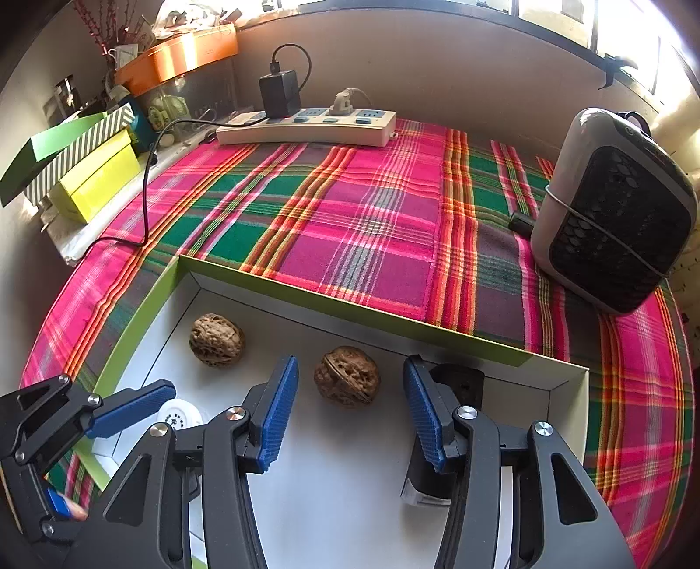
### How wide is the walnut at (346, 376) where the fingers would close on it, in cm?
2.8 cm

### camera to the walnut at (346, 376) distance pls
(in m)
0.110 m

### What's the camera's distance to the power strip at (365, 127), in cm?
26.3 cm

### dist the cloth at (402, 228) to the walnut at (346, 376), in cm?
12.6 cm

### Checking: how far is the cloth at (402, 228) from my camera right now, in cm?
19.5 cm

